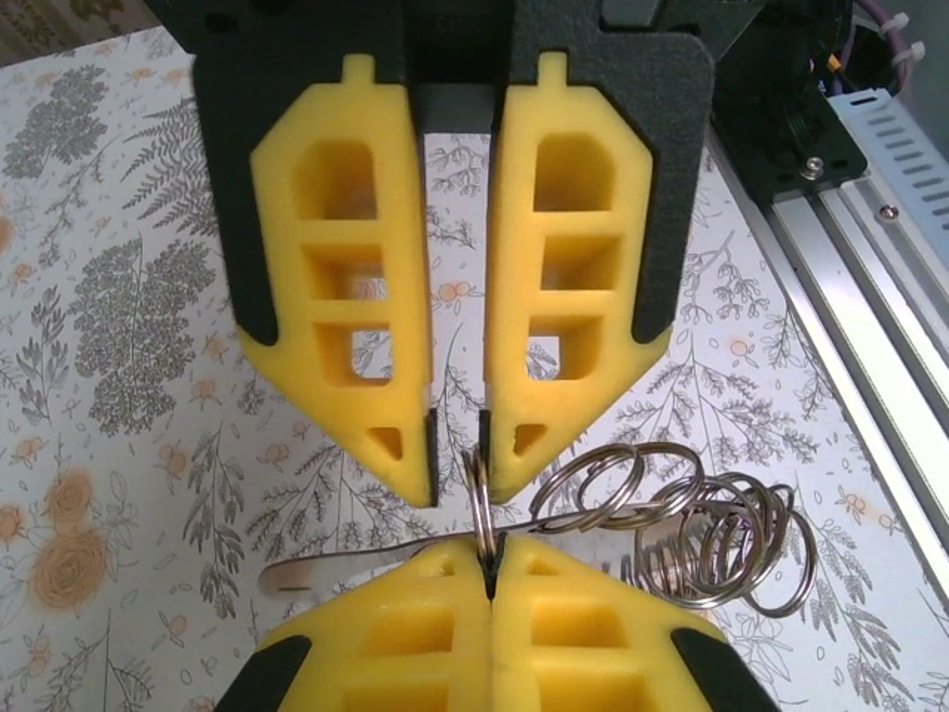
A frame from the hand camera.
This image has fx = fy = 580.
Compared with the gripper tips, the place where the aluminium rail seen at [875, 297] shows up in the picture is higher.
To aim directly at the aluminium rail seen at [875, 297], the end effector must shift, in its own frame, down.
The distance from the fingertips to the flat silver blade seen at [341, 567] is 23 cm.
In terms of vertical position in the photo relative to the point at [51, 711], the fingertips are further up.
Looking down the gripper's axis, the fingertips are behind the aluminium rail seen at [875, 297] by 24 cm.
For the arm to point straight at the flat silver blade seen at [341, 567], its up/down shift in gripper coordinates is 16 cm down.
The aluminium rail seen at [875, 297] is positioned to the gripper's right.
